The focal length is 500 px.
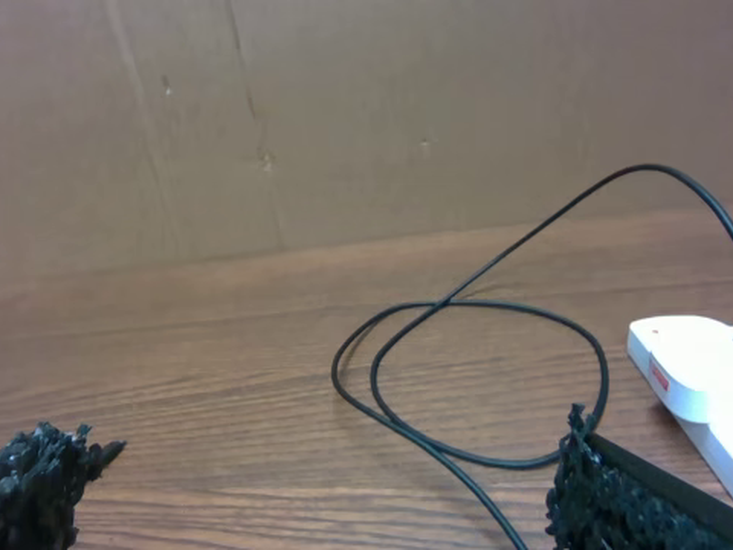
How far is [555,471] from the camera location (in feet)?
0.993

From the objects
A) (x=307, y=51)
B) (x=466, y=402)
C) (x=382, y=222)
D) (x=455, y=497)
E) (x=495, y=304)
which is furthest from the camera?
(x=382, y=222)

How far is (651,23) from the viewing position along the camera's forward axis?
520mm

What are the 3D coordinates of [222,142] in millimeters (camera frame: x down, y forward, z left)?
(-163, 597, 179)

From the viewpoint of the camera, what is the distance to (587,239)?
55.3 centimetres

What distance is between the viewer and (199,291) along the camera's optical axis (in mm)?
586

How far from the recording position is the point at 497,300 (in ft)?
1.556

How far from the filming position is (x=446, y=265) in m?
0.551

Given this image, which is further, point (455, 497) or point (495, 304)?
point (495, 304)

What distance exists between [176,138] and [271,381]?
35.6 cm

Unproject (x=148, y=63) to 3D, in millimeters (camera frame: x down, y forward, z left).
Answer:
(-250, 561, 257)

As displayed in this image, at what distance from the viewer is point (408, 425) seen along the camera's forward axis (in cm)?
34.8

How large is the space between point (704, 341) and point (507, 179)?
333mm

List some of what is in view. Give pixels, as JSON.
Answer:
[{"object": "cable", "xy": [484, 303]}]

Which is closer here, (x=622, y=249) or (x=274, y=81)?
(x=622, y=249)

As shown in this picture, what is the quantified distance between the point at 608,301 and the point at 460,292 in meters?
0.127

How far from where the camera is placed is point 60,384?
0.451 metres

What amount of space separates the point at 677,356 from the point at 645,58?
1.228ft
